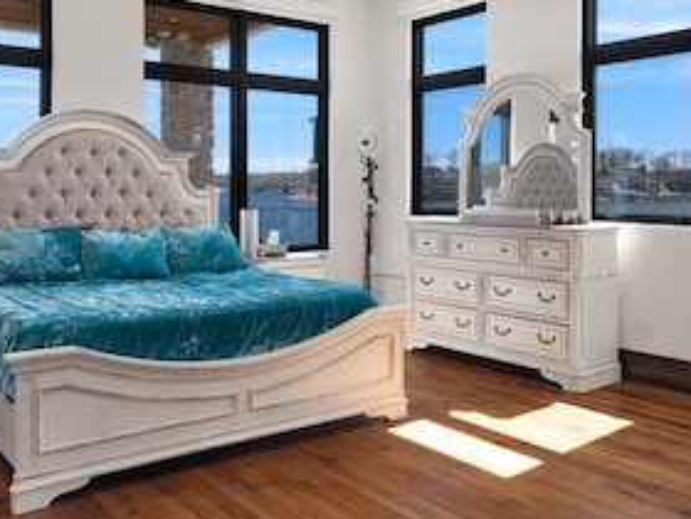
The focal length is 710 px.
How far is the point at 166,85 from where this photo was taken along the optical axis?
17.5ft

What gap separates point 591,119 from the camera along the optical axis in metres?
4.87

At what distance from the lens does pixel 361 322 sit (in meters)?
3.58

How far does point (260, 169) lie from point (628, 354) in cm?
312

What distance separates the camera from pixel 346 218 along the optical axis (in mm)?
6357

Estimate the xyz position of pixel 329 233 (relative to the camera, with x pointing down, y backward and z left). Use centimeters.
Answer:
(-25, -629, 15)

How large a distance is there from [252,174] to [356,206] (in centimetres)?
106

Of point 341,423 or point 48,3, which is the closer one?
point 341,423

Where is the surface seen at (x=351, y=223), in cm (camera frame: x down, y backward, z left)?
(-35, -639, -5)

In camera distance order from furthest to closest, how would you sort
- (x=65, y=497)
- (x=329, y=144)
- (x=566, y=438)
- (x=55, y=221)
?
(x=329, y=144) → (x=55, y=221) → (x=566, y=438) → (x=65, y=497)

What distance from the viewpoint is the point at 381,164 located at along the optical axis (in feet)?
21.0

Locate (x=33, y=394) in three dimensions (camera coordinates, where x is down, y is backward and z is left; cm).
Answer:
(49, -267, 118)

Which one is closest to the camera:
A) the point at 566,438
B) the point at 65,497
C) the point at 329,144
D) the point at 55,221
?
the point at 65,497

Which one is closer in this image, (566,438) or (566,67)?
(566,438)

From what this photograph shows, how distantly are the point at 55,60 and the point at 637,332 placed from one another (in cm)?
423

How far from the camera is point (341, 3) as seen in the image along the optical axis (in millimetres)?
6129

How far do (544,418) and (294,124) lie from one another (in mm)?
3363

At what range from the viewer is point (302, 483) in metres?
2.96

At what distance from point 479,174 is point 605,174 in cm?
95

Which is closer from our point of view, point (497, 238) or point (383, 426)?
point (383, 426)

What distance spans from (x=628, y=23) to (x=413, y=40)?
1.98 m

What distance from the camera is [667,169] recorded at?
450 cm

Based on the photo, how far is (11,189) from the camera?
427cm
